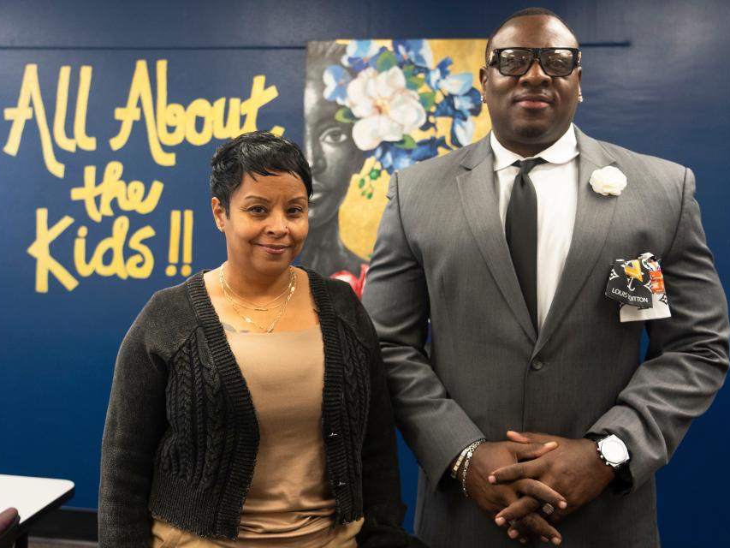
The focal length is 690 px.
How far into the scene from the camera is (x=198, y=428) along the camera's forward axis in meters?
1.25

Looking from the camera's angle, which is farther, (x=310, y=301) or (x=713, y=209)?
(x=713, y=209)

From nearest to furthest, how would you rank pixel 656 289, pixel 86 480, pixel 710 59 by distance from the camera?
pixel 656 289, pixel 710 59, pixel 86 480

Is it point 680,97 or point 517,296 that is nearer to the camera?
point 517,296

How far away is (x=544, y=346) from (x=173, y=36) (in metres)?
2.38

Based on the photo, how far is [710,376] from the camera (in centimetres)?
139

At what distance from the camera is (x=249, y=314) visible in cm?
130

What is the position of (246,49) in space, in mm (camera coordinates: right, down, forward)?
(-515, -980, 3005)

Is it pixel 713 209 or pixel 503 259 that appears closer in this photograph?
pixel 503 259

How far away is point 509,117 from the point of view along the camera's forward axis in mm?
1442

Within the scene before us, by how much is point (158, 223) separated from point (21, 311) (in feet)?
2.66

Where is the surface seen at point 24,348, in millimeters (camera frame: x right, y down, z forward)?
(-1614, 355, 3286)

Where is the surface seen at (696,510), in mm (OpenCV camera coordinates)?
(1392, 995, 2866)

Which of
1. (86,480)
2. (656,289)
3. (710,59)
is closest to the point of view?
(656,289)

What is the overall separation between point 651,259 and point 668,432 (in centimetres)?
35

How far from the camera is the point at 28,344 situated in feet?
10.8

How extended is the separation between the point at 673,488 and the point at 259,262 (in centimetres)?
237

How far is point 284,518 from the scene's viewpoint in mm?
1263

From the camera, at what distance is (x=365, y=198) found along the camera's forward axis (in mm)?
2930

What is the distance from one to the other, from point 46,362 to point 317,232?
147cm

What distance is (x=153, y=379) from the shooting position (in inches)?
49.5

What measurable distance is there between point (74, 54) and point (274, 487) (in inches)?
102

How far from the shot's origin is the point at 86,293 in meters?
3.21
